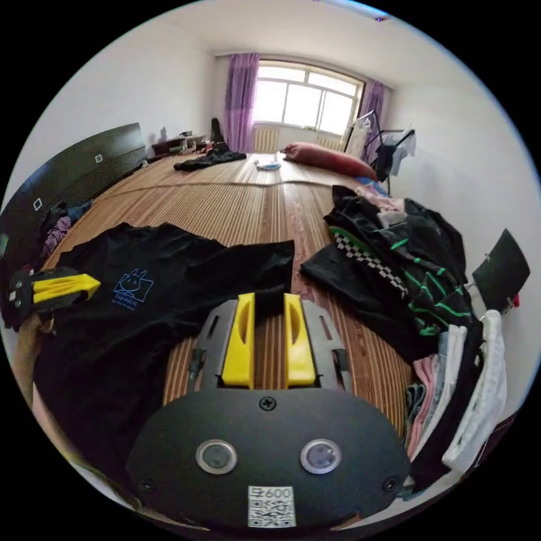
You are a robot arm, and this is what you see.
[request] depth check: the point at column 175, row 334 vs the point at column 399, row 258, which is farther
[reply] The point at column 399, row 258
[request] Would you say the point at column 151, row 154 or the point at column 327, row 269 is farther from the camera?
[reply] The point at column 151, row 154
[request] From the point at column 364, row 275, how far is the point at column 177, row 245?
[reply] 54.3 centimetres
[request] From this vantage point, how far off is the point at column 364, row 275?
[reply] 35.9 centimetres
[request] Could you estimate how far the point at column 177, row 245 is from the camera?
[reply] 44.8 centimetres
